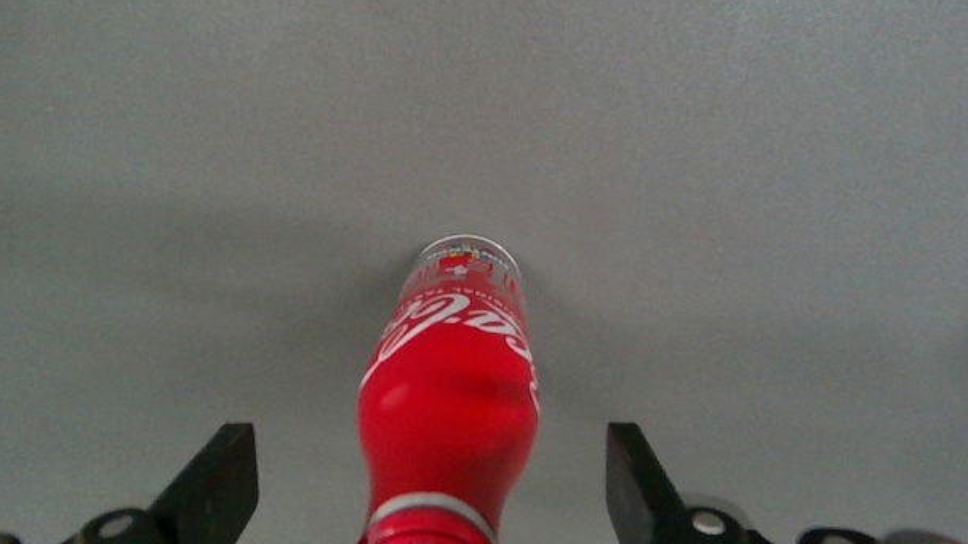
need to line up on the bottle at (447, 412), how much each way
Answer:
Right by 6 mm, up by 8 mm.
